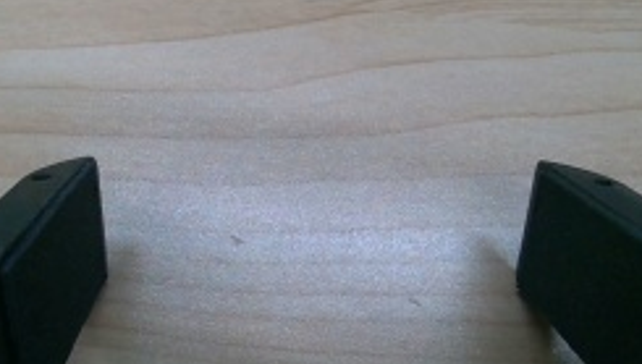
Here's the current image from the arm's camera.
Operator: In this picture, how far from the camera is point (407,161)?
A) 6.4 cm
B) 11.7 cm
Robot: B
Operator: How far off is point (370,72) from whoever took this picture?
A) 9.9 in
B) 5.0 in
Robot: B
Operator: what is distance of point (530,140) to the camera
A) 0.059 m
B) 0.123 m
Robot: B
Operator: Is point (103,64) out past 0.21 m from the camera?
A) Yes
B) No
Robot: B
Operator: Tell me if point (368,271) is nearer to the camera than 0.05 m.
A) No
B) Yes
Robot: A
